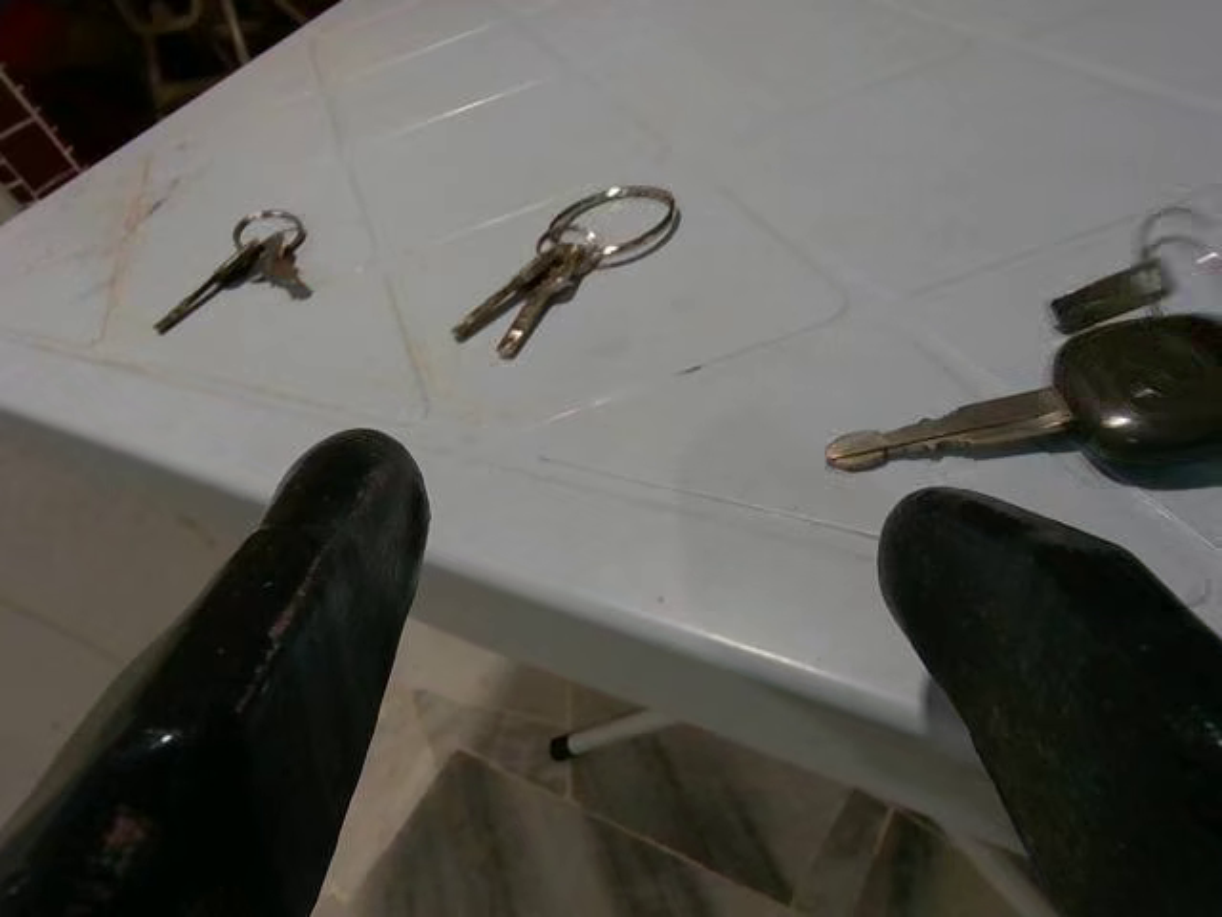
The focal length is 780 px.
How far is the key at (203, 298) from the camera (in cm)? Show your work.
Physical span ~ 5.0 cm
Endpoints: (164, 334), (264, 245)
Span in pixels = sqrt((264 - 164)**2 + (334 - 245)**2) = 134 px
Distance from the camera = focal length * physical span / span in pixels = 780 * 5.0 / 134 = 29.1 cm
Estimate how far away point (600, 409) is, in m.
0.19
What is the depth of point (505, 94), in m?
0.36
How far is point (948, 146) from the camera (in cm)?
23.3
